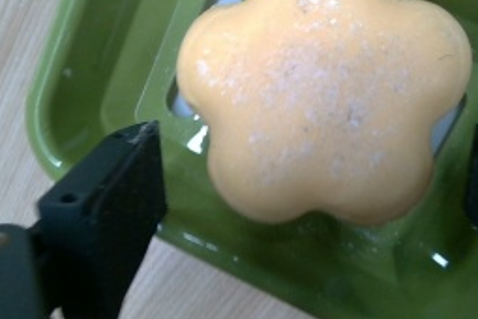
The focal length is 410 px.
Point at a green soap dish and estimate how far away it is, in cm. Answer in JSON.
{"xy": [407, 282], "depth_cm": 11.7}
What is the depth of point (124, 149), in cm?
8.2
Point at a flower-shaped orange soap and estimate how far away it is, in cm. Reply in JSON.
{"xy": [325, 66], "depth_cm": 7.9}
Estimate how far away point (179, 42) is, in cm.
12.6
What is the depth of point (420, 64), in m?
0.079
